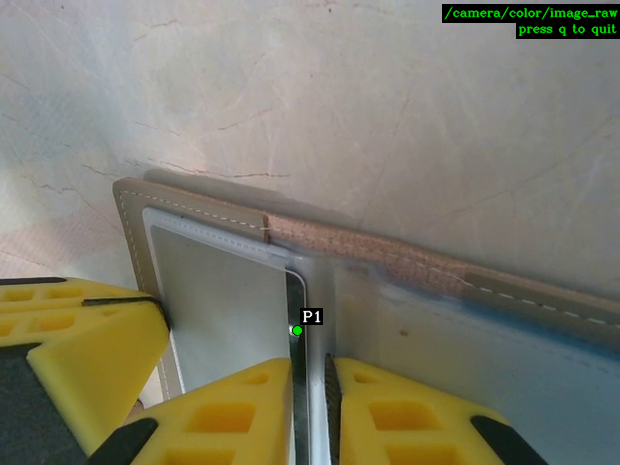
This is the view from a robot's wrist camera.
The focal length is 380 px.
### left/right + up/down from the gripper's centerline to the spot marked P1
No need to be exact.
left: 3 mm, up: 12 mm

